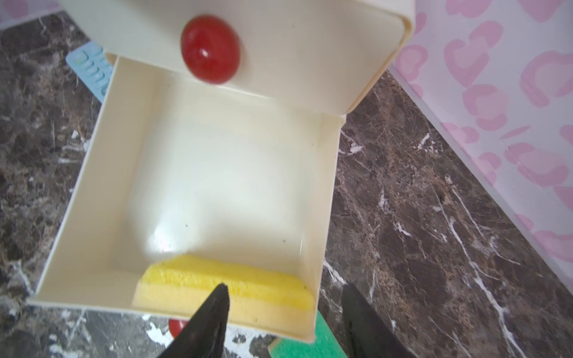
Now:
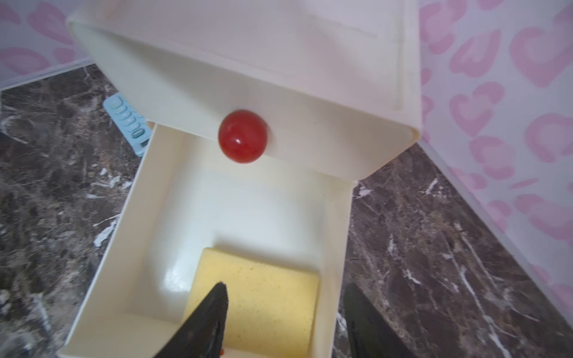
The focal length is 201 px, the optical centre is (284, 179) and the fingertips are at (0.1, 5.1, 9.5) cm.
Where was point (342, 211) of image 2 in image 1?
[330, 152]
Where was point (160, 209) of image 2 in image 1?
[135, 163]
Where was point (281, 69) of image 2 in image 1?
out of view
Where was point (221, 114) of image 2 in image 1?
[181, 25]
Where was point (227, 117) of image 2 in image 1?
[189, 24]
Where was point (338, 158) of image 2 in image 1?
[322, 78]
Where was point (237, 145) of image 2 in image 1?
[203, 59]
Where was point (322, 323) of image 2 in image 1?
[308, 271]
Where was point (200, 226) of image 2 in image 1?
[181, 183]
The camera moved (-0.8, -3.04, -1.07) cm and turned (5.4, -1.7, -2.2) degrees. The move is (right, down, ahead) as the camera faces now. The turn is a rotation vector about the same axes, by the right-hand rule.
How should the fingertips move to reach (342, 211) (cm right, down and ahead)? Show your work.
In image 1: (330, 152)
Lens distortion: small, but non-square pixels can throw off triangulation
Estimated depth ≈ 18.9 cm
Right of the camera ≈ 5.4 cm
Down from the camera ≈ 2.8 cm
Offset = (right, down, depth) - fingertips = (5.4, 2.8, 18.9) - (0.1, 5.1, 9.5) = (5.3, -2.3, 9.4) cm
Is that point where the fingertips would close? no
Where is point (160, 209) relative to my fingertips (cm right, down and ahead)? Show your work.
In image 1: (135, 163)
Lens distortion: small, but non-square pixels can throw off triangulation
Estimated depth ≈ 20.9 cm
Right of the camera ≈ -12.9 cm
Down from the camera ≈ 2.9 cm
Offset = (right, down, depth) - fingertips = (-12.9, 2.9, 20.9) - (0.1, 5.1, 9.5) = (-13.0, -2.2, 11.4) cm
Is that point where the fingertips would close? no
